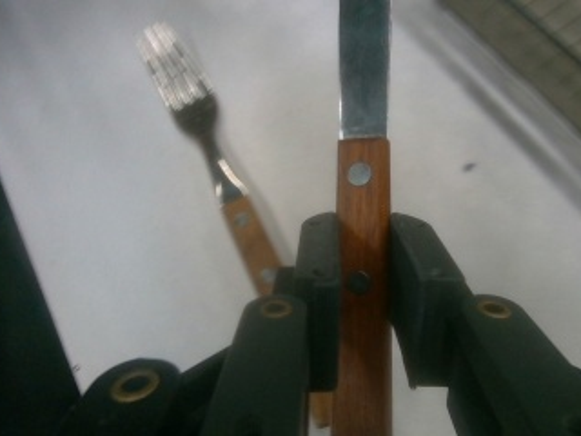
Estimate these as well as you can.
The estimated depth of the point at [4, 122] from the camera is 0.230 metres.
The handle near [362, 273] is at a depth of 0.081 metres.
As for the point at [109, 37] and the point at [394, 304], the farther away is the point at [109, 37].
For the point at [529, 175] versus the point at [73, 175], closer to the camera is the point at [529, 175].
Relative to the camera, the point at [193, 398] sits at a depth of 0.063 metres.
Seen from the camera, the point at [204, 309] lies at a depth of 0.176 metres.
